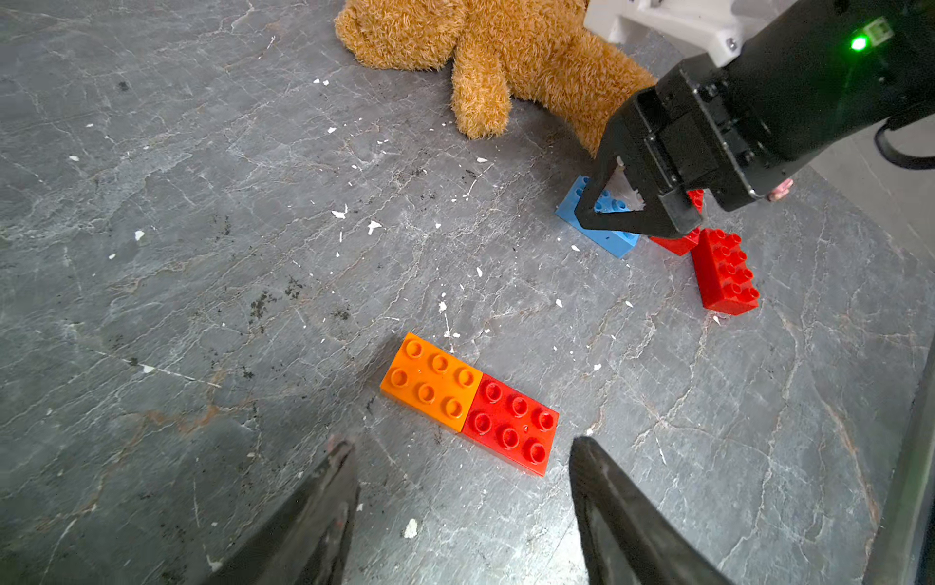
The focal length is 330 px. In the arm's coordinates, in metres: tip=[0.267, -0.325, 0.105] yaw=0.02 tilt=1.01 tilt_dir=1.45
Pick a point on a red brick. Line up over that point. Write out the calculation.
Red brick: at (511, 423)
Going straight down, the gripper lands at: (430, 472)
Error right in the picture ≈ 0.040 m
Error up in the picture ≈ 0.021 m
Picture right, in the arm's axes = (cos(yaw), sin(yaw)) = (cos(0.02), sin(0.02)) = (1.000, 0.020)
Picture up, in the arm's axes = (-sin(yaw), cos(yaw)) = (-0.020, 1.000)
Move = error right × picture right + error up × picture up = 0.040 × (1.000, 0.020) + 0.021 × (-0.020, 1.000) = (0.040, 0.022) m
Goal = tip + move = (0.267, -0.325) + (0.040, 0.022) = (0.307, -0.303) m
Length of the move = √(0.040² + 0.022²) = 0.046 m
Lined up to begin with (within 0.02 m)? 0.046 ≥ 0.02, so no
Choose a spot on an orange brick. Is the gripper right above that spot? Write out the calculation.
Orange brick: at (431, 381)
Going straight down, the gripper lands at: (430, 472)
Error right in the picture ≈ -0.004 m
Error up in the picture ≈ 0.040 m
Picture right, in the arm's axes = (cos(yaw), sin(yaw)) = (cos(0.02), sin(0.02)) = (1.000, 0.020)
Picture up, in the arm's axes = (-sin(yaw), cos(yaw)) = (-0.020, 1.000)
Move = error right × picture right + error up × picture up = -0.004 × (1.000, 0.020) + 0.040 × (-0.020, 1.000) = (-0.005, 0.040) m
Goal = tip + move = (0.267, -0.325) + (-0.005, 0.040) = (0.262, -0.285) m
Length of the move = √((-0.005)² + 0.040²) = 0.040 m
Lined up (within 0.02 m)? 0.040 ≥ 0.02, so no
